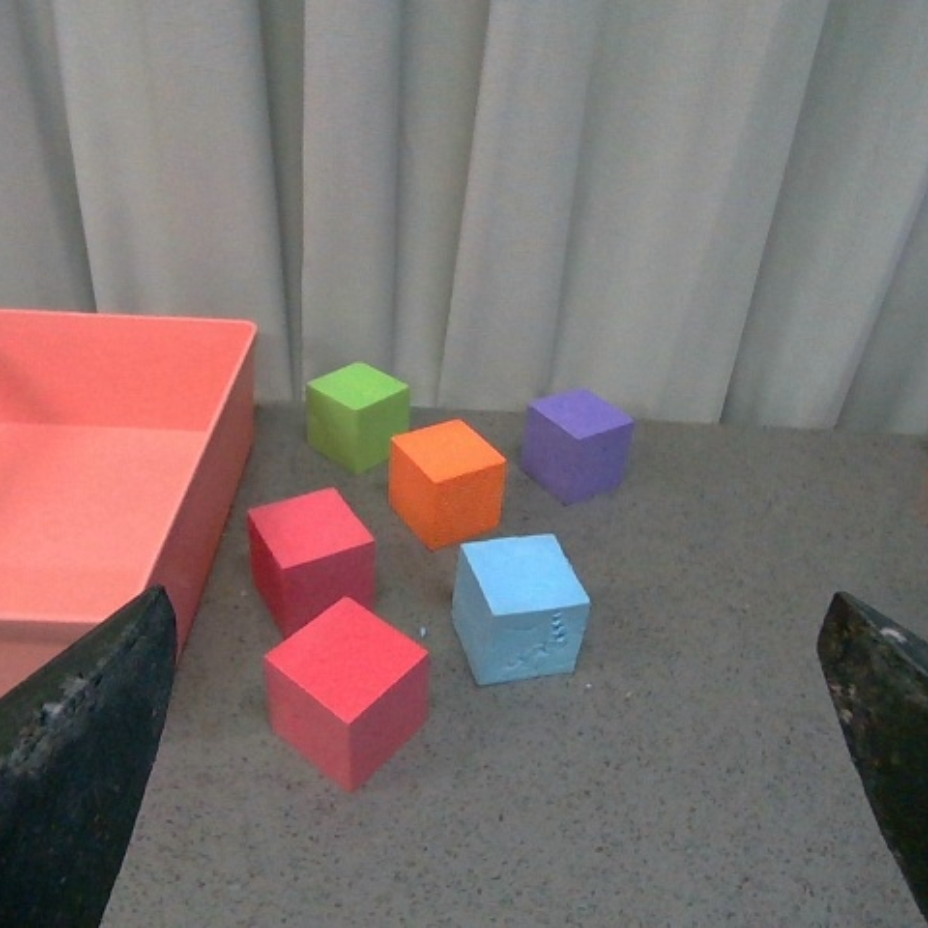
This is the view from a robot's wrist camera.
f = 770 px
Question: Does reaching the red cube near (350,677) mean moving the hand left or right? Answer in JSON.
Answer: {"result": "left"}

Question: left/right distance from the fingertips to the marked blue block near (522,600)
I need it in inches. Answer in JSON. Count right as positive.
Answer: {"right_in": 1.9}

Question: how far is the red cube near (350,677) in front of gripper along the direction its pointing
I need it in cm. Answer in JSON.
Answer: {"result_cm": 19.8}

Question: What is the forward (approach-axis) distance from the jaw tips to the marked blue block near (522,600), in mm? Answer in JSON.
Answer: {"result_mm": 257}

